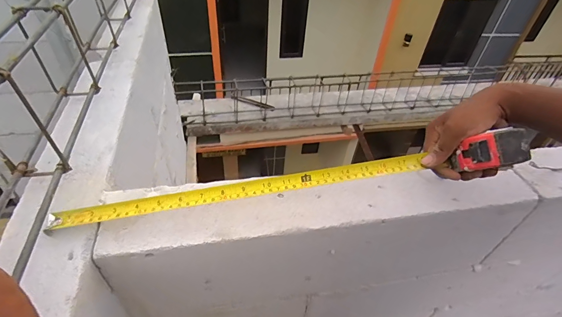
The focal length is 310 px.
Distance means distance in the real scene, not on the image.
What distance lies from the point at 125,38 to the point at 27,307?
0.687m

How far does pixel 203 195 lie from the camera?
14.91 inches

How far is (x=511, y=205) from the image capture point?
1.475 feet

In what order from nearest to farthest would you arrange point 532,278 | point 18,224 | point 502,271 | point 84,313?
point 84,313, point 18,224, point 502,271, point 532,278

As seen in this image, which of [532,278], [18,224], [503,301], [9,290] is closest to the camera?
[9,290]

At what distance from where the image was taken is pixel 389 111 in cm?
177.9

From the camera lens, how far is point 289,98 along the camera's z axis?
168.0 cm

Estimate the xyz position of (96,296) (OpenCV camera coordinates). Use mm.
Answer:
(-213, 159, 363)

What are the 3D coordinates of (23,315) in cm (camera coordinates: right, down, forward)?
(-17.6, 10.7, 21.4)

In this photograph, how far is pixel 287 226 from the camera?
0.392 metres

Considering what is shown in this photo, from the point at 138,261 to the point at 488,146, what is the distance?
1.377ft

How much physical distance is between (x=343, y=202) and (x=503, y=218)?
0.255 meters

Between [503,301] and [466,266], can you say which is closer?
[466,266]

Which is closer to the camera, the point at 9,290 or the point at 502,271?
the point at 9,290

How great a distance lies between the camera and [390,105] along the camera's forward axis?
1.788 meters

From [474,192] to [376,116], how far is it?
54.37 inches

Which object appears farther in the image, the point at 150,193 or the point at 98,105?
the point at 98,105

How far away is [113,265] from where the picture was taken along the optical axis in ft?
1.197

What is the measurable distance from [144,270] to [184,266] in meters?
0.047

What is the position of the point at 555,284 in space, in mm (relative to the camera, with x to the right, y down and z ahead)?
(702, 323, 804)

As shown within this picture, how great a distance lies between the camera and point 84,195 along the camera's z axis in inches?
15.87

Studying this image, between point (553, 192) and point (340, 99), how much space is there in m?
1.409

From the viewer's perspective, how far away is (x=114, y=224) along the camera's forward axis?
1.251ft
